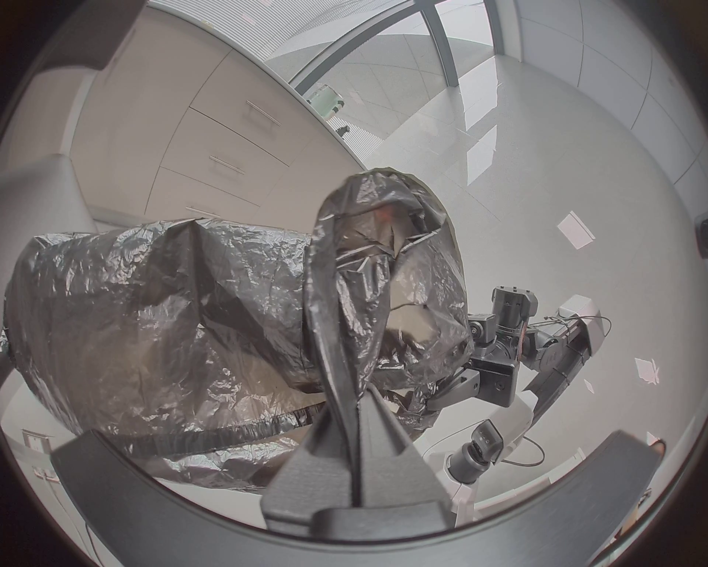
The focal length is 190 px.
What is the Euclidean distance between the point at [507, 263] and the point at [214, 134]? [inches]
57.5in
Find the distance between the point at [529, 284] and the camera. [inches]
32.2in
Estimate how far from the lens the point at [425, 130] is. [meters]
1.209m
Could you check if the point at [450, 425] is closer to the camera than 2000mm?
yes
